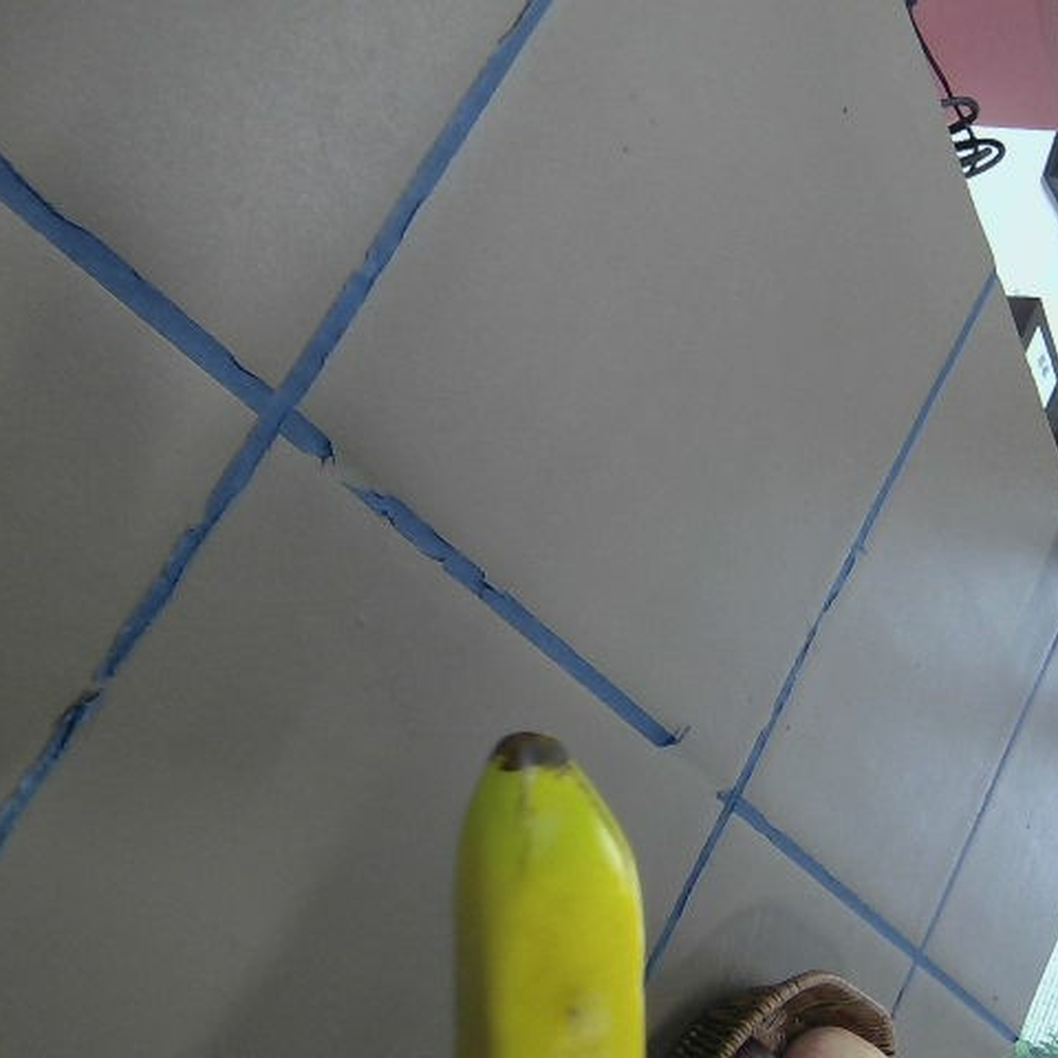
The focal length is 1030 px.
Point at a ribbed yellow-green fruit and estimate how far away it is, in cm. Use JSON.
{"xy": [549, 882], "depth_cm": 15.2}
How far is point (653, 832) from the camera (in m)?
0.55
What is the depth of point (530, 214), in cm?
40.3
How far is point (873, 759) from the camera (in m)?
0.72
